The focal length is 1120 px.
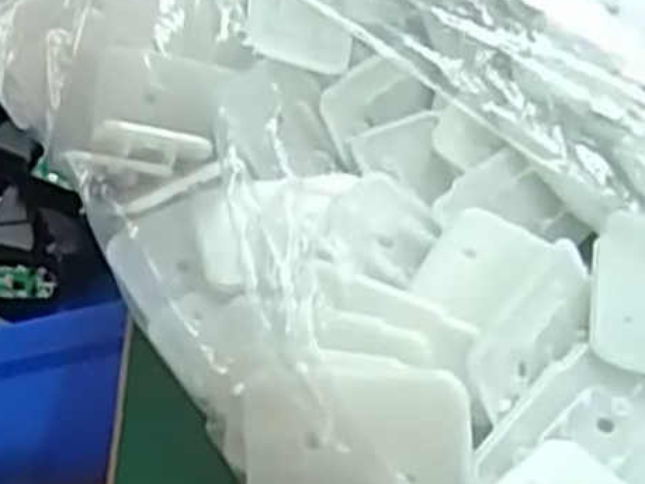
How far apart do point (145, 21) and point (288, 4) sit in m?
0.057

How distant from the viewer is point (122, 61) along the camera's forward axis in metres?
0.422

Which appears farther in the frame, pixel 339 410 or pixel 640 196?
pixel 640 196

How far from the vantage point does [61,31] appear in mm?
433

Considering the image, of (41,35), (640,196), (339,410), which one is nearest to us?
(339,410)

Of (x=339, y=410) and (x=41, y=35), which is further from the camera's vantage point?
(x=41, y=35)

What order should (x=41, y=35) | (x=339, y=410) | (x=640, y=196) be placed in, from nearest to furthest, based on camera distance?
(x=339, y=410), (x=640, y=196), (x=41, y=35)

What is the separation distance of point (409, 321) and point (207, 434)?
75mm

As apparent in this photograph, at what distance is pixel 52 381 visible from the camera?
1.861 feet

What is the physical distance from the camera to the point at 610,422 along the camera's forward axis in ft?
1.137

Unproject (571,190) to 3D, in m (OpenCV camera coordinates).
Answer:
(0.086, -0.018, 0.404)

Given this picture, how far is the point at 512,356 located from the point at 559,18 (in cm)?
14.1

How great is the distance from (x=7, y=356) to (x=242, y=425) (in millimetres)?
261

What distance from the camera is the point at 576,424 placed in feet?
1.125

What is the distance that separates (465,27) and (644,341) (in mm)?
134

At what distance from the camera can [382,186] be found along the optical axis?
1.344 feet

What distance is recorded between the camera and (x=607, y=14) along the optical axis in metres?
0.416

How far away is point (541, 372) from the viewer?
35.4 centimetres

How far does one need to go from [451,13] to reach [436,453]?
0.575 ft

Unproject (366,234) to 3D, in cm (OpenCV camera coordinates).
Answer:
(1.5, -0.3, 39.8)

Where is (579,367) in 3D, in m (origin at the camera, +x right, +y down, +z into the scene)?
(0.078, 0.038, 0.355)

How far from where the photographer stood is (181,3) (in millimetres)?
417
